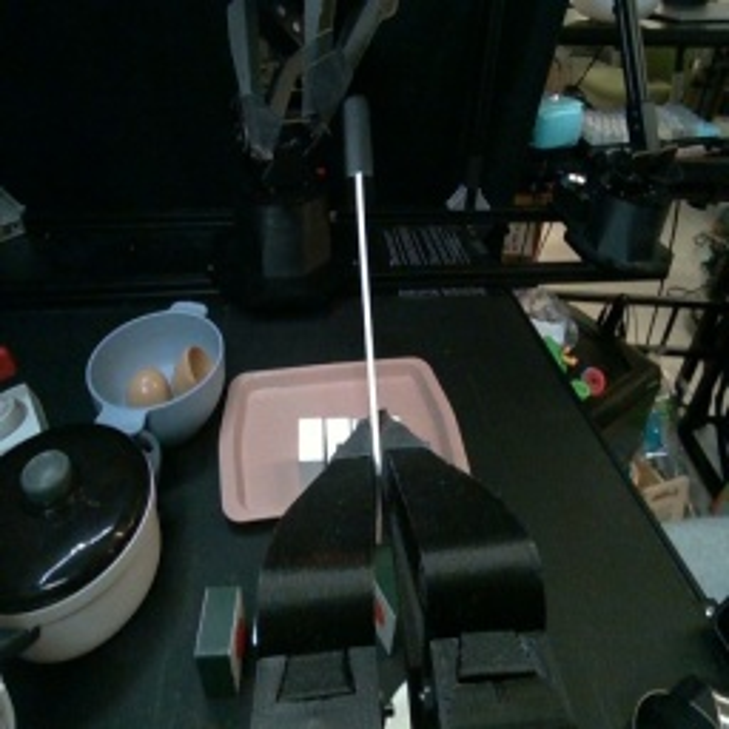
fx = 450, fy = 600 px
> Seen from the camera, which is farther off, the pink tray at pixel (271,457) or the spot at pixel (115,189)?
spot at pixel (115,189)
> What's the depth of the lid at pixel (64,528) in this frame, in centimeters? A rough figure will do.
27
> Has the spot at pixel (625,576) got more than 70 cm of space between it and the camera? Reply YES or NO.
NO.
